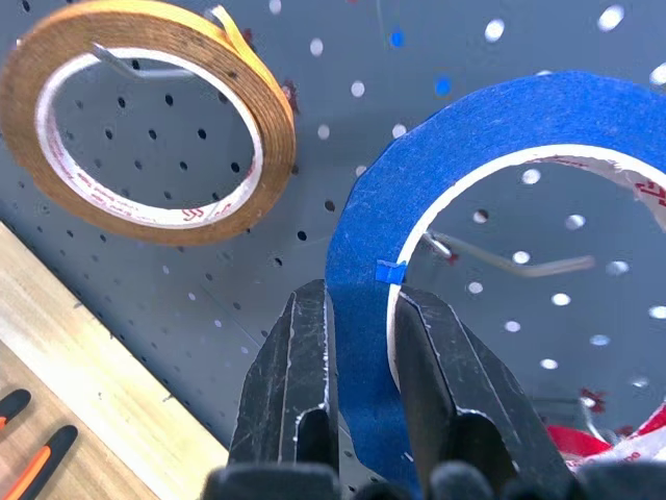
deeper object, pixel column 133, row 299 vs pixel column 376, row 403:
Pixel column 133, row 299.
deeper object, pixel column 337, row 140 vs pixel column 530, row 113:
Pixel column 337, row 140.
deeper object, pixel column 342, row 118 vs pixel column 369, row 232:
Pixel column 342, row 118.
